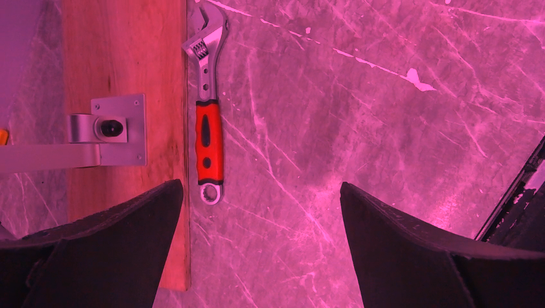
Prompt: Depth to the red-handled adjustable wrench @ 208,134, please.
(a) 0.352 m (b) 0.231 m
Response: (a) 0.352 m

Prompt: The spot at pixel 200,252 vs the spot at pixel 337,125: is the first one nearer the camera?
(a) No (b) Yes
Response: (a) No

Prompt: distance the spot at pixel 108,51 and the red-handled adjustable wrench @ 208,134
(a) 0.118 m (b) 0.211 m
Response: (b) 0.211 m

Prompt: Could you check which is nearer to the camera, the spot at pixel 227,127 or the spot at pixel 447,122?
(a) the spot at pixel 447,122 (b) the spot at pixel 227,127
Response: (a) the spot at pixel 447,122

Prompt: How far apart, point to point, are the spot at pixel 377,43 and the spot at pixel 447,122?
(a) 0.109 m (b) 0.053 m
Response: (a) 0.109 m

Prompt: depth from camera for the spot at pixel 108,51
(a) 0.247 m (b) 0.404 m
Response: (b) 0.404 m

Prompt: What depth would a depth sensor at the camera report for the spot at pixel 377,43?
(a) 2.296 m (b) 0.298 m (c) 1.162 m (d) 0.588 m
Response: (b) 0.298 m

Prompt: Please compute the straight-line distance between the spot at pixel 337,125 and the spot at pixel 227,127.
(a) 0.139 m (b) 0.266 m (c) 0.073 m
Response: (a) 0.139 m

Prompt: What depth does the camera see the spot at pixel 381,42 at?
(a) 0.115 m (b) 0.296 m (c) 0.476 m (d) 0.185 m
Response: (b) 0.296 m

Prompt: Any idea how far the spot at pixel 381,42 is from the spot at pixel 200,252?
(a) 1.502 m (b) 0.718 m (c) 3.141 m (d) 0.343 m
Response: (d) 0.343 m

